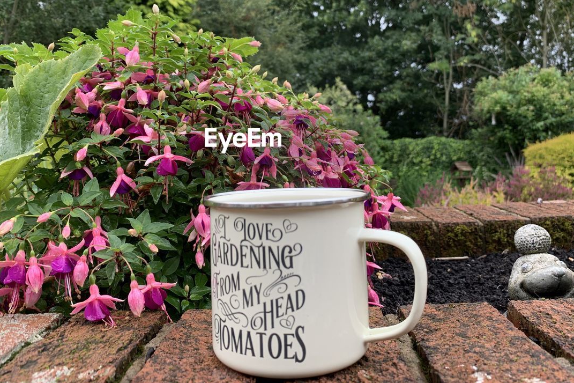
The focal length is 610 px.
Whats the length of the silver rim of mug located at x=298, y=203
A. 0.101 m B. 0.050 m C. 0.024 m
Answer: A
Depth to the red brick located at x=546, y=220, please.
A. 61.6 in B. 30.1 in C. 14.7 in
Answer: B
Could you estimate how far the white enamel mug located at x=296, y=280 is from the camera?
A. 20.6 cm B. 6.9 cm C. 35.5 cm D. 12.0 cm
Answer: C
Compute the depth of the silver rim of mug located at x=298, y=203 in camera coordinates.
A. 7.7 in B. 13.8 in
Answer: B
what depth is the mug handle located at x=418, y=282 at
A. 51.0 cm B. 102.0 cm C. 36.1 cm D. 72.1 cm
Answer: C
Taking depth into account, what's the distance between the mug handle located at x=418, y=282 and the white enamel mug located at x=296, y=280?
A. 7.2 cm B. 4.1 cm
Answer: A
